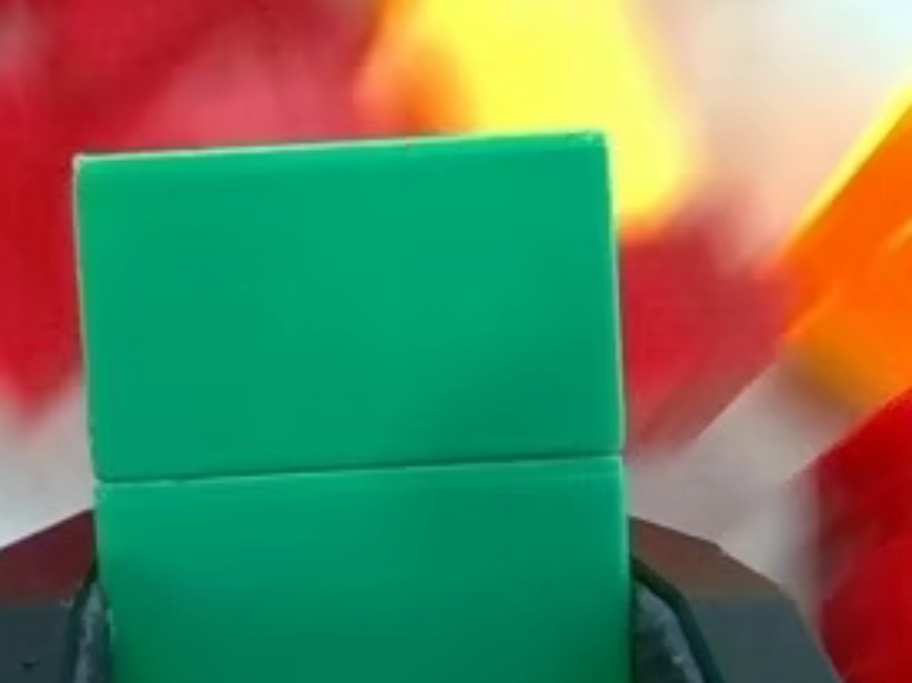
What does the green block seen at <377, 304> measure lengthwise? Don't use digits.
Three centimetres.

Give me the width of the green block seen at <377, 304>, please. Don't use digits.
Two centimetres.

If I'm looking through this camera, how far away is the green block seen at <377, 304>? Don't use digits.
Eight centimetres.

